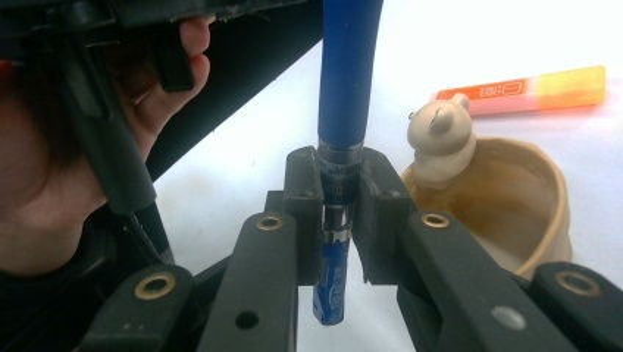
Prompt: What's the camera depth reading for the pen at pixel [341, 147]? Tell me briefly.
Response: Roughly 8.4 cm.

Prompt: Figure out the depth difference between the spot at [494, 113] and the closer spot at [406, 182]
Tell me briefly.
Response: Estimated 9.6 cm.

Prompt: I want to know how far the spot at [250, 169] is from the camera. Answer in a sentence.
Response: Its depth is about 36.2 cm.

